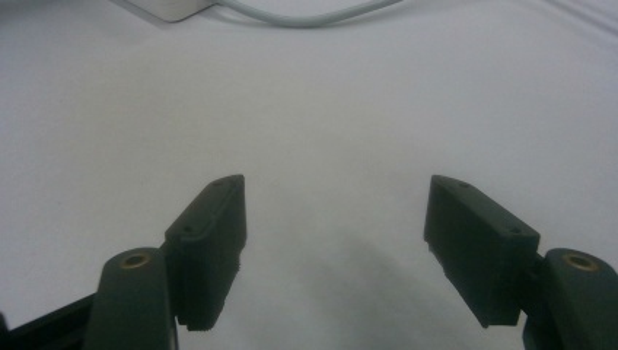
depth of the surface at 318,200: 15.3 cm.
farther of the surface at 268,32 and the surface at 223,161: The surface at 268,32.
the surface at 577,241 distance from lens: 13.7 cm.
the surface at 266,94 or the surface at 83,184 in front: The surface at 83,184.
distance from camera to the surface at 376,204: 15.0 cm.
